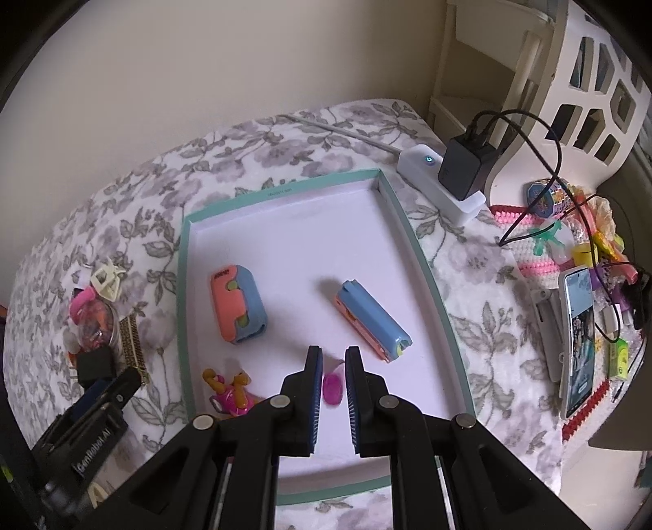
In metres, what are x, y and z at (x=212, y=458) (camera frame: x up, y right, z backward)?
(-0.048, -0.033, -0.052)

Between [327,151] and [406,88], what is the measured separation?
26.6 centimetres

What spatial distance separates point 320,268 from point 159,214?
9.94 inches

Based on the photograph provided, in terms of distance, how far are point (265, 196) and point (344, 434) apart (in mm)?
243

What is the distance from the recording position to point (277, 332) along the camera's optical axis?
0.215 metres

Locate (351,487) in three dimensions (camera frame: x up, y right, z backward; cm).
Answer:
(-15.2, 1.6, -14.6)

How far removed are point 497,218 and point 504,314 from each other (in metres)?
0.135

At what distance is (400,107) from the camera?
0.354m

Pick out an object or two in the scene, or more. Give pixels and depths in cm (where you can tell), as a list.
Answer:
- black charger (463,169): 20.0 cm
- teal-rimmed tray (424,261): 20.7 cm
- white power strip (431,188): 25.3 cm
- pink puppy toy (230,394): 17.4 cm
- phone (577,343)
- purple tube (331,389): 18.7 cm

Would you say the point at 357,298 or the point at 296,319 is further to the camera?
the point at 296,319

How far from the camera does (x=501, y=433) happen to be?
16.8 cm

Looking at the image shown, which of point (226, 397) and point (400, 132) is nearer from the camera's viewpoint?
point (226, 397)

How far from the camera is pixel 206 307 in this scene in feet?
0.743

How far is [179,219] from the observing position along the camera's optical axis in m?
0.276

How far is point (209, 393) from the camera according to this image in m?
0.195

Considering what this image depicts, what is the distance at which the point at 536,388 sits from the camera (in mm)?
180

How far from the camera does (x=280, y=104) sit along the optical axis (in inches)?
13.95
